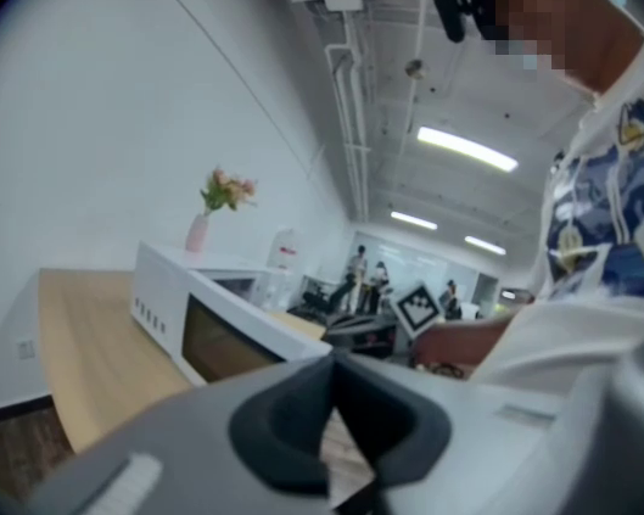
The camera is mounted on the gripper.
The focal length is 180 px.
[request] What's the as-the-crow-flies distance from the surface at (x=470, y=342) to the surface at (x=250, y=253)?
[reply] 1832 mm
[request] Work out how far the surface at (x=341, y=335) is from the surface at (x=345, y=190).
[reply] 4441 mm
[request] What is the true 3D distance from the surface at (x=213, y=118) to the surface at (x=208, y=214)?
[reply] 872 mm
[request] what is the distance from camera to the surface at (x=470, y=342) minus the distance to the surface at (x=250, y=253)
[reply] -1556 mm
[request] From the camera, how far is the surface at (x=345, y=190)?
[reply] 4310 mm
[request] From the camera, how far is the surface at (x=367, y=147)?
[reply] 2254 mm
